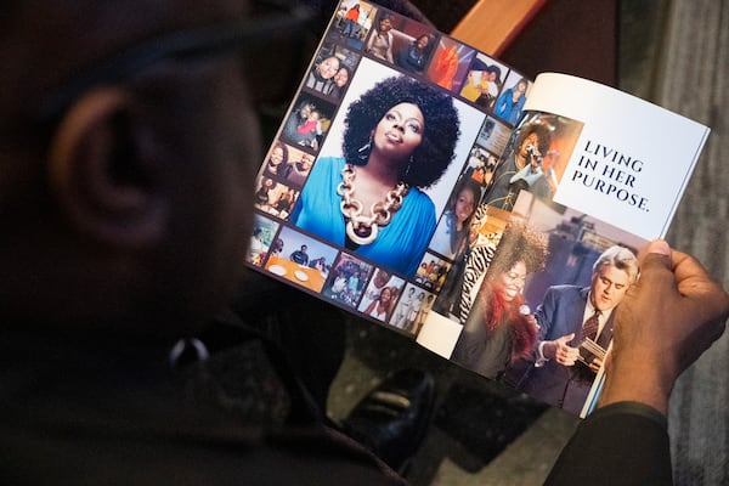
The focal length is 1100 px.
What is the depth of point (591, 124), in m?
1.459
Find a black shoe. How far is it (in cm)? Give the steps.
Location: (394, 417)
Endpoints: (372, 451), (424, 372)
Apparent span = √((424 − 372)² + (451 − 372)²) = 95 px
Actual span ≈ 16.0 cm
Depth = focal length × actual span / apparent span = 1100 × 16.0 / 95 = 185.3 cm
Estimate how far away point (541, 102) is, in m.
1.498
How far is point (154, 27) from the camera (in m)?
1.053
